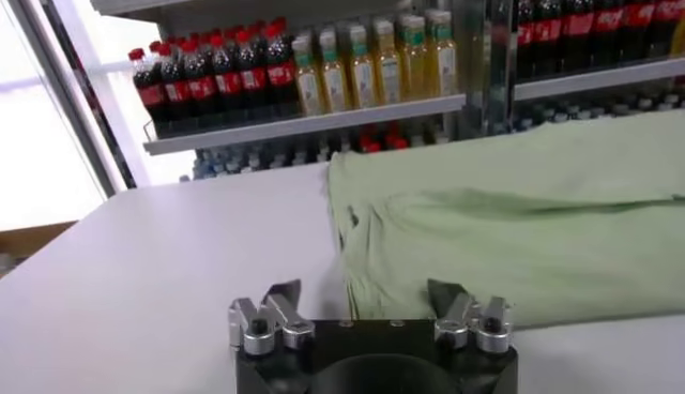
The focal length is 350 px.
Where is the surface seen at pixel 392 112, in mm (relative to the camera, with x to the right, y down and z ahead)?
(132, -237, 937)

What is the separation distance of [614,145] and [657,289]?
22.1 cm

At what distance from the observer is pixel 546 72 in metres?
0.92

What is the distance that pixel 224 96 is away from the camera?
3.110 ft

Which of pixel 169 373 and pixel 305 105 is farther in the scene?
pixel 305 105

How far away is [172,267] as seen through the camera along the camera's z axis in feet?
0.99

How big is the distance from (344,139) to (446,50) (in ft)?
1.41

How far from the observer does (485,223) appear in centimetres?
28.9

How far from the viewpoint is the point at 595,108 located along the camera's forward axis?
1079 mm

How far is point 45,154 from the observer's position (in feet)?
5.79

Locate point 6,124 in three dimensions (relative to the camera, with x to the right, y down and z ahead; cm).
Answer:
(-162.6, -37.7, 169.8)

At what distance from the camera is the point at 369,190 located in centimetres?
36.2

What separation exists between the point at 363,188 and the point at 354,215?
4.9 centimetres

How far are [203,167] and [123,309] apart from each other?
1.00m

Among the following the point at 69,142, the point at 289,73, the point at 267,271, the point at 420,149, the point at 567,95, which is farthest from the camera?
the point at 69,142

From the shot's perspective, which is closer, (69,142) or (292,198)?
(292,198)

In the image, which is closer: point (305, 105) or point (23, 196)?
point (305, 105)

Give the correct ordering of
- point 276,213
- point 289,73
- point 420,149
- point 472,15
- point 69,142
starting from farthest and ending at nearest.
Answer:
point 69,142 > point 289,73 > point 472,15 > point 420,149 > point 276,213

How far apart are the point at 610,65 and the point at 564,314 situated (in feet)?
3.26

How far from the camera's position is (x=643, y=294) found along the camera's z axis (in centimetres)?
20.6

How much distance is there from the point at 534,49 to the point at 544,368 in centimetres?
94.3

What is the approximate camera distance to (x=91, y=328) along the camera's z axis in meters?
0.25

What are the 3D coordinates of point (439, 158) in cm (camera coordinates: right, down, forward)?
(10.9, -4.9, 39.8)
